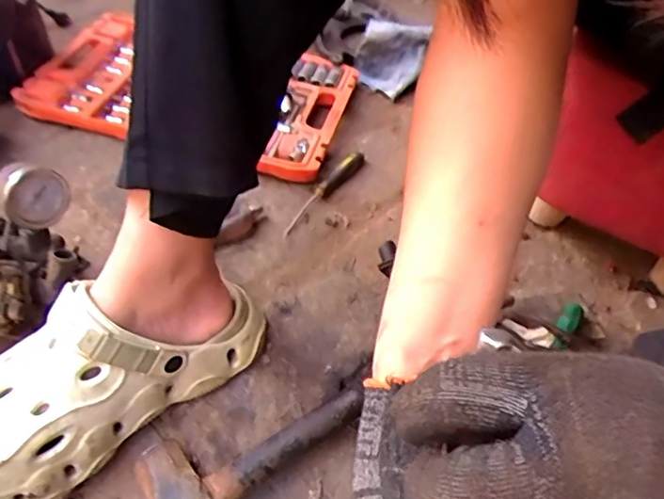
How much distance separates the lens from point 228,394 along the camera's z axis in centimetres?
46.7

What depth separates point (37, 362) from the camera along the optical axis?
38.2 cm

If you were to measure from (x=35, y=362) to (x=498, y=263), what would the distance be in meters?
0.31

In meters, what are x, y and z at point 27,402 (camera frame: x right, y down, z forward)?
(-0.202, 0.101, 0.371)

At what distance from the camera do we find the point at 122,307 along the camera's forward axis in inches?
15.38

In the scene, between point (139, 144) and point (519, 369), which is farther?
point (139, 144)

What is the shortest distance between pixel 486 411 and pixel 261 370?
1.051ft

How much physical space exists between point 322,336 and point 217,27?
288 millimetres

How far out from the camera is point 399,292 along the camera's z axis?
298 millimetres

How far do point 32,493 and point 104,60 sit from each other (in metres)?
0.53

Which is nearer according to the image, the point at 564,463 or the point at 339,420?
the point at 564,463

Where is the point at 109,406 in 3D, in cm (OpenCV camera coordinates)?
(-15.5, 10.9, 38.9)

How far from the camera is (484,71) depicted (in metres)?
0.31

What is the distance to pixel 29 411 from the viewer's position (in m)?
0.37

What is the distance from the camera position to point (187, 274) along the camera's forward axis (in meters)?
0.41

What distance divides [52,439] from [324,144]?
432 mm

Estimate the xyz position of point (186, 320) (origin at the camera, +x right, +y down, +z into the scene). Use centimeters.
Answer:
(-11.1, 5.4, 42.8)

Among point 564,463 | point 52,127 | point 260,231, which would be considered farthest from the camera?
point 52,127

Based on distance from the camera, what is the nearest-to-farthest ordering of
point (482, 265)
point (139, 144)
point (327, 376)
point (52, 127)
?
point (482, 265), point (139, 144), point (327, 376), point (52, 127)

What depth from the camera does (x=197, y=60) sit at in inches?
12.45

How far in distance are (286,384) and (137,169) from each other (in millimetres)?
224

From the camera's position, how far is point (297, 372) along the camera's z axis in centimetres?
48.8

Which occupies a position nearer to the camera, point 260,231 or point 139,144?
point 139,144
